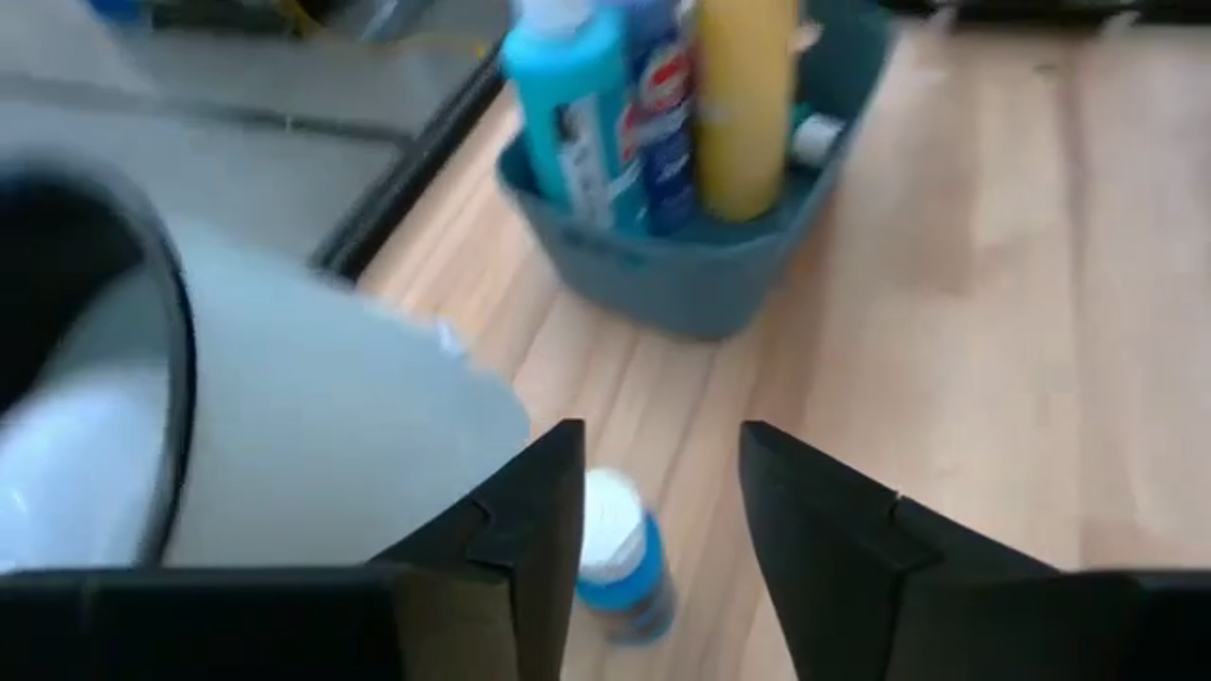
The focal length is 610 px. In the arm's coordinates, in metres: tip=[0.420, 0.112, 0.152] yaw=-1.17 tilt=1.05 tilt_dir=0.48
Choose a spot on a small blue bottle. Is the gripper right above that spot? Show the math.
Small blue bottle: pixel (625, 585)
Going straight down, the gripper lands at: (699, 660)
Gap right in the picture ≈ -0.018 m
Gap up in the picture ≈ 0.006 m
Picture right, in the arm's axes = (cos(yaw), sin(yaw)) = (cos(-1.17), sin(-1.17)) = (0.390, -0.921)
Picture up, in the arm's axes = (-sin(yaw), cos(yaw)) = (0.921, 0.390)
Move = gap right × picture right + gap up × picture up = -0.018 × (0.390, -0.921) + 0.006 × (0.921, 0.390) = (-0.001, 0.019) m
Target = tip + move = (0.420, 0.112) + (-0.001, 0.019) = (0.419, 0.131) m
Length of the move = √((-0.001)² + 0.019²) = 0.019 m
Lined up (within 0.02 m)? 0.019 < 0.02, so yes
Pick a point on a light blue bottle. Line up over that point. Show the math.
Light blue bottle: pixel (564, 46)
Going straight down, the gripper lands at: (699, 660)
Gap right in the picture ≈ -0.030 m
Gap up in the picture ≈ 0.184 m
Picture right, in the arm's axes = (cos(yaw), sin(yaw)) = (cos(-1.17), sin(-1.17)) = (0.390, -0.921)
Picture up, in the arm's axes = (-sin(yaw), cos(yaw)) = (0.921, 0.390)
Move = gap right × picture right + gap up × picture up = -0.030 × (0.390, -0.921) + 0.184 × (0.921, 0.390) = (0.158, 0.099) m
Target = tip + move = (0.420, 0.112) + (0.158, 0.099) = (0.578, 0.211) m
Length of the move = √(0.158² + 0.099²) = 0.186 m
Already lined up (within 0.02 m)? 0.186 ≥ 0.02, so no
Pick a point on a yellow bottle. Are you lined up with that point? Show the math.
Yellow bottle: pixel (750, 50)
Going straight down, the gripper lands at: (699, 660)
Gap right in the picture ≈ 0.048 m
Gap up in the picture ≈ 0.224 m
Picture right, in the arm's axes = (cos(yaw), sin(yaw)) = (cos(-1.17), sin(-1.17)) = (0.390, -0.921)
Picture up, in the arm's axes = (-sin(yaw), cos(yaw)) = (0.921, 0.390)
Move = gap right × picture right + gap up × picture up = 0.048 × (0.390, -0.921) + 0.224 × (0.921, 0.390) = (0.225, 0.043) m
Target = tip + move = (0.420, 0.112) + (0.225, 0.043) = (0.645, 0.155) m
Length of the move = √(0.225² + 0.043²) = 0.229 m
Lined up (within 0.02 m)? 0.229 ≥ 0.02, so no
